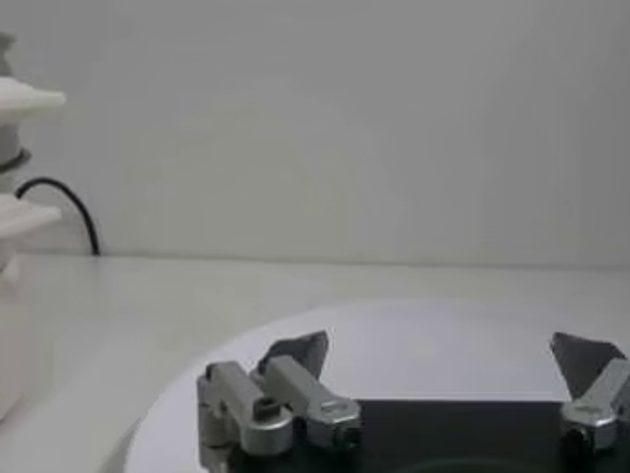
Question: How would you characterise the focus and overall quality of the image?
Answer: The image is rather soft and low in detail, with muted contrast.

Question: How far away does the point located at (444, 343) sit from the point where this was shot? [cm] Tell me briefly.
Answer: Approximately 43.0 cm.

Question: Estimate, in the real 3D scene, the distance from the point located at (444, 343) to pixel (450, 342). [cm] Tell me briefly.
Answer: Somewhere around 0.4 cm.

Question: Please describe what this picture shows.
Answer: The picture shows metallic gripper fingers and a black component in front of a round white surface, with a partly visible white object and a curved black cable at the left, against a plain pale wall.

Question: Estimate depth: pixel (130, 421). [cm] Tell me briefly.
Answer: The camera is 38.2 cm from pixel (130, 421).

